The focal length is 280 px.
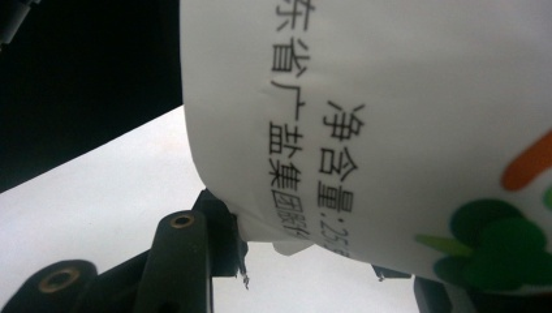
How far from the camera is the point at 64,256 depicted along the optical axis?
22.6 centimetres

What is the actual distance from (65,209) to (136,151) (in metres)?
0.107

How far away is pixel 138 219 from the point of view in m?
0.257

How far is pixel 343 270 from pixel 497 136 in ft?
0.605

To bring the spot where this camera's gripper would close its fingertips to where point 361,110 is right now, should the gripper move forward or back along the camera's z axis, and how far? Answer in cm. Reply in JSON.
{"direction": "back", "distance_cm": 6.2}

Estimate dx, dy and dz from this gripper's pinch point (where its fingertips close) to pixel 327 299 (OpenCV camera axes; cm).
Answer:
(2.6, 8.9, 7.6)

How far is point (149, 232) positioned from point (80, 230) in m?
0.064

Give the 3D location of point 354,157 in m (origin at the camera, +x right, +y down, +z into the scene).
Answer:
(0.015, 0.000, 0.054)

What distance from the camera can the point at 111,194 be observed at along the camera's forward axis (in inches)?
11.33

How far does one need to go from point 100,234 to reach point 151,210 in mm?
44

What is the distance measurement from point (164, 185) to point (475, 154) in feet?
0.970

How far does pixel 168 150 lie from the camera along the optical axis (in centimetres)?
35.8

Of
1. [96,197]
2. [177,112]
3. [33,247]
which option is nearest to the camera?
[33,247]

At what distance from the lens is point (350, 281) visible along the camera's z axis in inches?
7.82

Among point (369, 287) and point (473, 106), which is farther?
point (369, 287)

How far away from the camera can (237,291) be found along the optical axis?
19.5 cm

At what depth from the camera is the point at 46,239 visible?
0.791ft

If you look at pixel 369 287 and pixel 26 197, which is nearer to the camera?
pixel 369 287

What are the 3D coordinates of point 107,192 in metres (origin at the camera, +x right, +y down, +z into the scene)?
(-0.174, 0.038, 0.292)

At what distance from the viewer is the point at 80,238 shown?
241 millimetres

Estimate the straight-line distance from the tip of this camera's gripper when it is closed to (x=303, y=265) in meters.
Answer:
0.124

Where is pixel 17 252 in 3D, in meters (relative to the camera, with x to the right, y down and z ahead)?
(-0.211, 0.079, 0.231)

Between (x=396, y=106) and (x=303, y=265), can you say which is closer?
(x=396, y=106)

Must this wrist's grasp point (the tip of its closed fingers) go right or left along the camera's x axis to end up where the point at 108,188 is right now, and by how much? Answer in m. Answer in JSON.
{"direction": "left", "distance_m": 0.185}

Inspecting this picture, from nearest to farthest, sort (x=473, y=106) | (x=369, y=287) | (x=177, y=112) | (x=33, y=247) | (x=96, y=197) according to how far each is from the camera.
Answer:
(x=473, y=106) → (x=369, y=287) → (x=33, y=247) → (x=96, y=197) → (x=177, y=112)

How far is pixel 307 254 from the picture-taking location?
218 millimetres
